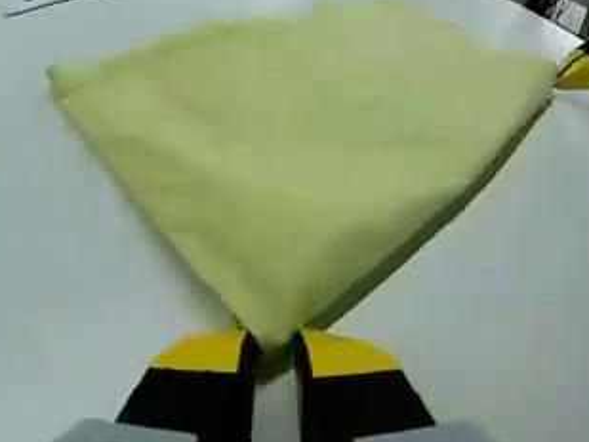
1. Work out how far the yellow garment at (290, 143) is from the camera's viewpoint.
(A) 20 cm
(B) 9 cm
A
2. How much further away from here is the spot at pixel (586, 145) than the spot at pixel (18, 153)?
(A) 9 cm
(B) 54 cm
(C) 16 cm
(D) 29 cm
A
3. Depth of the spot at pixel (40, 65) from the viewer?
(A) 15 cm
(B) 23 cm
B
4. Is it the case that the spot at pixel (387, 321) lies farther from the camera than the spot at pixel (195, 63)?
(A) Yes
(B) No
B
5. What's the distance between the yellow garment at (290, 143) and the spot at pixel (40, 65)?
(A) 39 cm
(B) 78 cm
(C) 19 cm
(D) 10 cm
C
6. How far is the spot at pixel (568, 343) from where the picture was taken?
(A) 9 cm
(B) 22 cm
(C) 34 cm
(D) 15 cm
D
